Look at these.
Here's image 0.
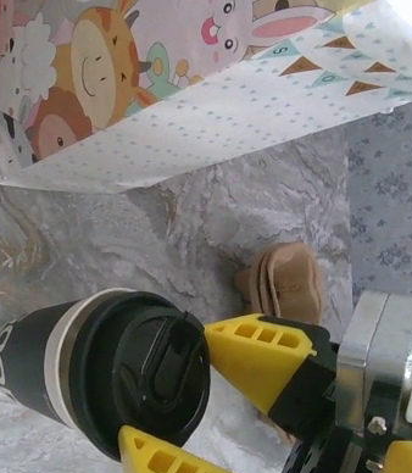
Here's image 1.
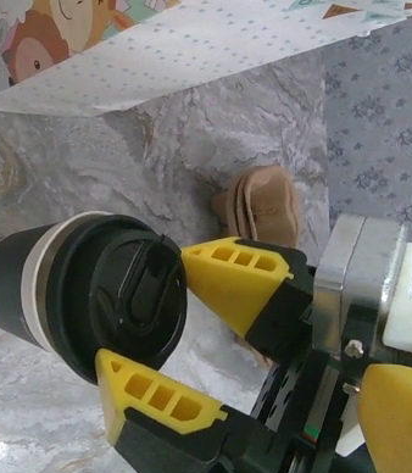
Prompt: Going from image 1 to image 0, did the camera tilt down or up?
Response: Up

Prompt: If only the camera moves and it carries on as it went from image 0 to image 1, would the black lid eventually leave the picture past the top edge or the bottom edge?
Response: The top edge

